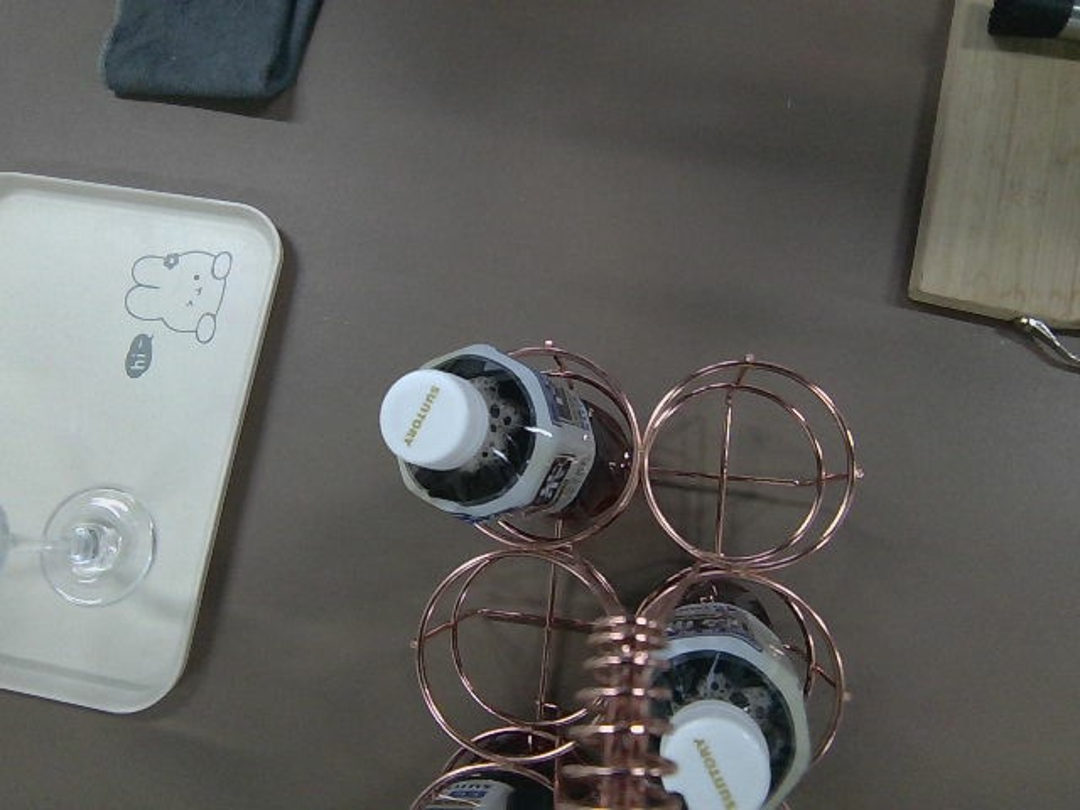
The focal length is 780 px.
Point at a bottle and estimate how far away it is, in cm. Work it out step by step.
Location: (493, 437)
Edge pixels: (468, 519), (536, 372)
Size in the image = sqrt((536 - 468)**2 + (519 - 372)**2) = 162 px
Real size ~ 6.3 cm
Depth = focal length * real size / size in the image = 780 * 6.3 / 162 = 30.3 cm
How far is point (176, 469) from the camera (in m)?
0.472
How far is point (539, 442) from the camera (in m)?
0.300
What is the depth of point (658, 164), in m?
0.488
